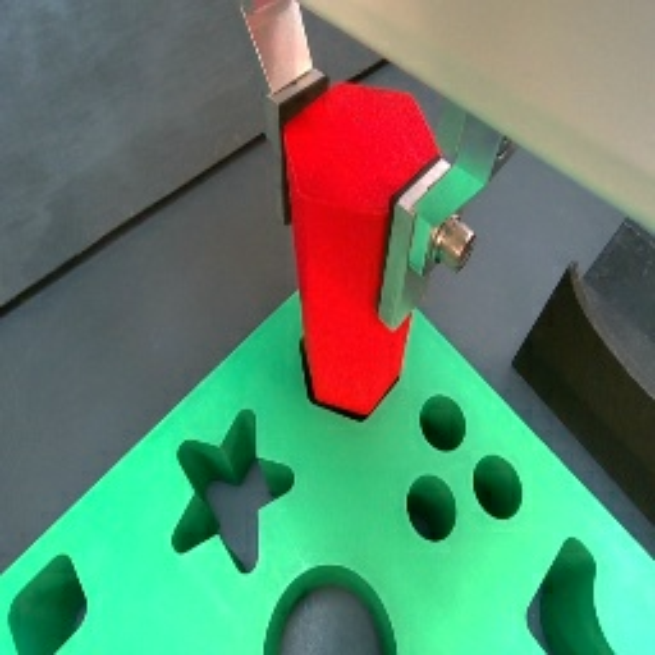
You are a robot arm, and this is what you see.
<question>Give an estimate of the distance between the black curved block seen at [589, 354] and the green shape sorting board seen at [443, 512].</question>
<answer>10 centimeters.</answer>
